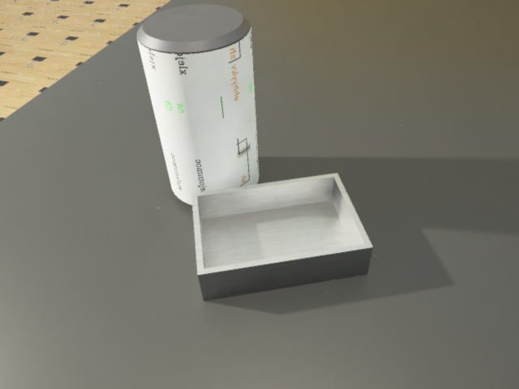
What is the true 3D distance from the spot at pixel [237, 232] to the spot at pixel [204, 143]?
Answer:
0.063 m
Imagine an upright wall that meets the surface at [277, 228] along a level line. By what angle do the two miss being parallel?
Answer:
90 deg
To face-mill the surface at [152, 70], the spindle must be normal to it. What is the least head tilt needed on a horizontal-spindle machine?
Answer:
0 deg
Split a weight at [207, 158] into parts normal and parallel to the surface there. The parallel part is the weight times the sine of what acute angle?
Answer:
90 deg
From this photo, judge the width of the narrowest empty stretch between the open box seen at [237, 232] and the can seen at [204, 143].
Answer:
0.005 m
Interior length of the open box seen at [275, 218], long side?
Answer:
0.092 m
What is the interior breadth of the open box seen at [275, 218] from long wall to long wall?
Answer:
0.061 m
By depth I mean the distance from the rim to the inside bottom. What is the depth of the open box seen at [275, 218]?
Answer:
0.021 m
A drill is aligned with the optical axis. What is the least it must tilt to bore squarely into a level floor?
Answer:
48 deg
